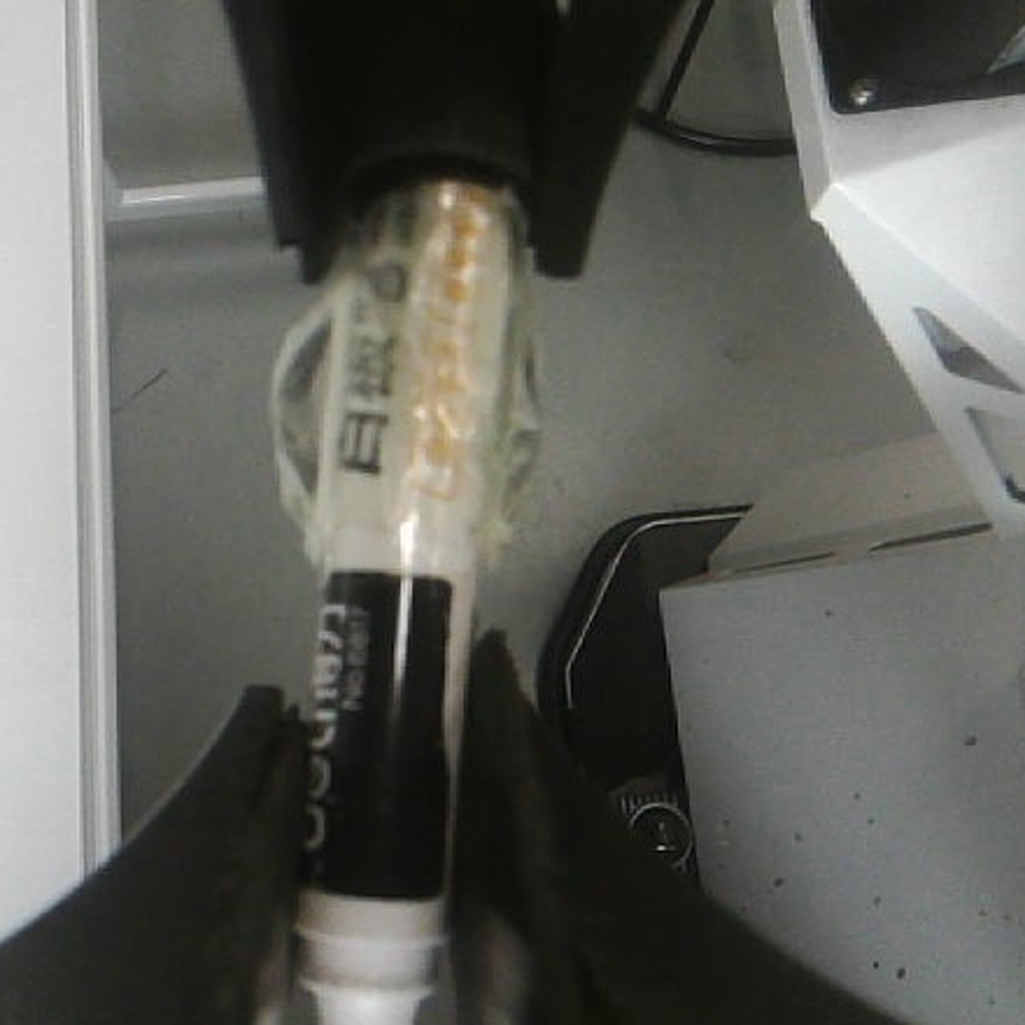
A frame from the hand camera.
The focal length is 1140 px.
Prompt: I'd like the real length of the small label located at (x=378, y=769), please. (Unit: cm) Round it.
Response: I make the small label located at (x=378, y=769) about 3 cm.

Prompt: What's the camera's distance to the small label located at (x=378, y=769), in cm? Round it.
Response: Maybe 11 cm.

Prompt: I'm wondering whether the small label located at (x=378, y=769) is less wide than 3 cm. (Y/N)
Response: Y

